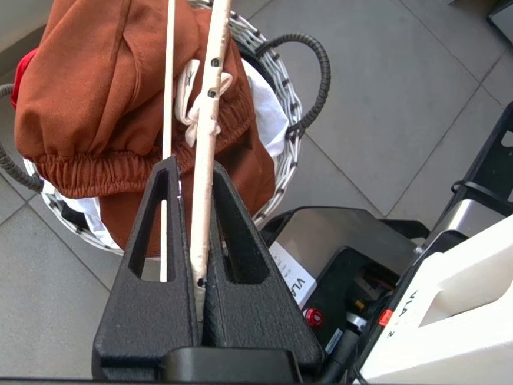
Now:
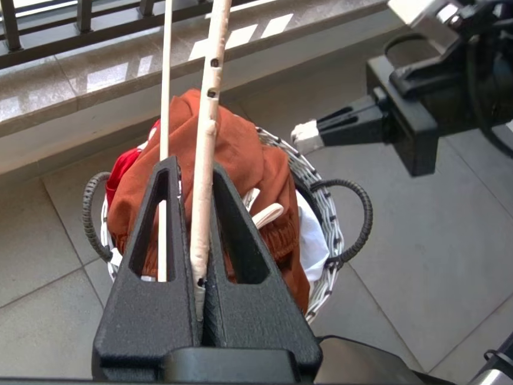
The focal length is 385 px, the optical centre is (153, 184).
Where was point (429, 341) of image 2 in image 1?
[385, 187]
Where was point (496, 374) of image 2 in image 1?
[467, 204]
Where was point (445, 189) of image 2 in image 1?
[385, 33]
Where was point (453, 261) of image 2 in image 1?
[399, 105]
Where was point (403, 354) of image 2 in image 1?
[365, 205]
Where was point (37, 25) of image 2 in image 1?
out of view
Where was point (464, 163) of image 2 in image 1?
[401, 1]
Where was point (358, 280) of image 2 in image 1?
[314, 146]
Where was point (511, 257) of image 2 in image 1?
[449, 90]
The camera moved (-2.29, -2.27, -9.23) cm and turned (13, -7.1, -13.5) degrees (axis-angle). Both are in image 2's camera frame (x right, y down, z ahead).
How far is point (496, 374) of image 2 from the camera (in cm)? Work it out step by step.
In image 1: (467, 204)
Lens distortion: small
Without the rotation = (467, 204) rotated by (-13, 7.1, 13.5) degrees = (554, 397)
Disparity in x = 554 - 496 = 58 px
Pixels from centre = 554 - 153 = 401 px
Depth = (focal length * move right - pixels from centre * move ahead) / disparity = (385 * (-2.29) - 401 * (-9.23)) / 58 = (-881.65 - (-3701.23)) / 58 = 2819.58 / 58 = 48.6 cm
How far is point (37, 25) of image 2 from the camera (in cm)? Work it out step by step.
In image 1: out of view, so can't triangulate
Depth: about 65.6 cm
